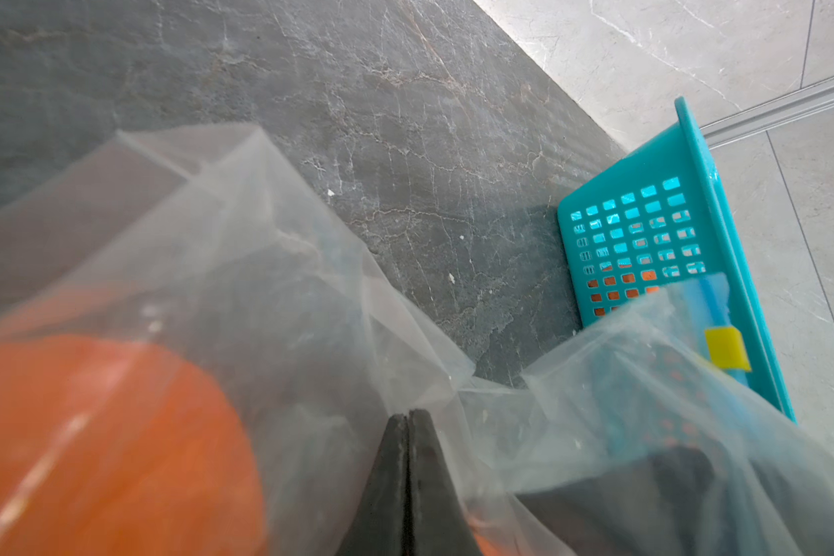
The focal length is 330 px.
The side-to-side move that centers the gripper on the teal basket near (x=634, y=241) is 16.1 centimeters right.
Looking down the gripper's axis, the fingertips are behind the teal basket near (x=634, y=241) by 15.2 centimeters.
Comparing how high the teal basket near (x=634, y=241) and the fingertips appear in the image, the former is higher.
